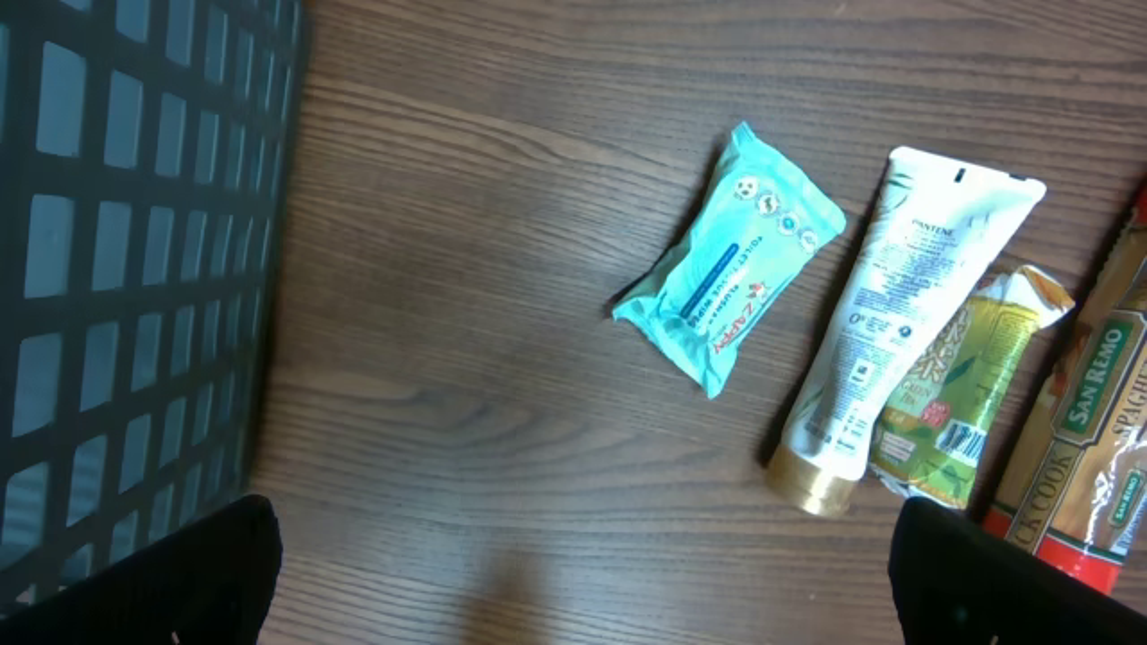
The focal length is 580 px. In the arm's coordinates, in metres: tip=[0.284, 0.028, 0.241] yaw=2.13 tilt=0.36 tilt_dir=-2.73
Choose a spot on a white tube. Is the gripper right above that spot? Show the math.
White tube: pixel (954, 208)
Going straight down, the gripper lands at: (551, 337)
Error right in the image ≈ 0.220 m
Error up in the image ≈ 0.076 m
Image right, in the arm's axes = (cos(yaw), sin(yaw)) = (cos(2.13), sin(2.13)) = (-0.531, 0.848)
Image up, in the arm's axes = (-sin(yaw), cos(yaw)) = (-0.848, -0.531)
Move = error right × image right + error up × image up = 0.220 × (-0.531, 0.848) + 0.076 × (-0.848, -0.531) = (-0.181, 0.146) m
Goal = tip + move = (0.284, 0.028) + (-0.181, 0.146) = (0.103, 0.174) m
Distance to move = √((-0.181)² + 0.146²) = 0.233 m
Lined up (within 0.02 m)? 0.233 ≥ 0.02, so no
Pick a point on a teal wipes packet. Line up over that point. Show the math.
Teal wipes packet: pixel (710, 287)
Going straight down, the gripper lands at: (551, 337)
Error right in the image ≈ 0.085 m
Error up in the image ≈ 0.032 m
Image right, in the arm's axes = (cos(yaw), sin(yaw)) = (cos(2.13), sin(2.13)) = (-0.531, 0.848)
Image up, in the arm's axes = (-sin(yaw), cos(yaw)) = (-0.848, -0.531)
Move = error right × image right + error up × image up = 0.085 × (-0.531, 0.848) + 0.032 × (-0.848, -0.531) = (-0.072, 0.055) m
Goal = tip + move = (0.284, 0.028) + (-0.072, 0.055) = (0.212, 0.083) m
Distance to move = √((-0.072)² + 0.055²) = 0.091 m
Lined up before the move (within 0.02 m)? 0.091 ≥ 0.02, so no
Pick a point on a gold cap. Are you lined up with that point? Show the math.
Gold cap: pixel (810, 486)
Going straight down, the gripper lands at: (551, 337)
Error right in the image ≈ 0.141 m
Error up in the image ≈ -0.076 m
Image right, in the arm's axes = (cos(yaw), sin(yaw)) = (cos(2.13), sin(2.13)) = (-0.531, 0.848)
Image up, in the arm's axes = (-sin(yaw), cos(yaw)) = (-0.848, -0.531)
Move = error right × image right + error up × image up = 0.141 × (-0.531, 0.848) + (-0.076) × (-0.848, -0.531) = (-0.010, 0.160) m
Goal = tip + move = (0.284, 0.028) + (-0.010, 0.160) = (0.274, 0.188) m
Distance to move = √((-0.010)² + 0.160²) = 0.160 m
Lined up (within 0.02 m)? 0.160 ≥ 0.02, so no
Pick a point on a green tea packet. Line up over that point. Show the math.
Green tea packet: pixel (934, 423)
Going straight down, the gripper lands at: (551, 337)
Error right in the image ≈ 0.209 m
Error up in the image ≈ -0.041 m
Image right, in the arm's axes = (cos(yaw), sin(yaw)) = (cos(2.13), sin(2.13)) = (-0.531, 0.848)
Image up, in the arm's axes = (-sin(yaw), cos(yaw)) = (-0.848, -0.531)
Move = error right × image right + error up × image up = 0.209 × (-0.531, 0.848) + (-0.041) × (-0.848, -0.531) = (-0.076, 0.199) m
Goal = tip + move = (0.284, 0.028) + (-0.076, 0.199) = (0.208, 0.227) m
Distance to move = √((-0.076)² + 0.199²) = 0.213 m
Lined up before the move (within 0.02 m)? 0.213 ≥ 0.02, so no
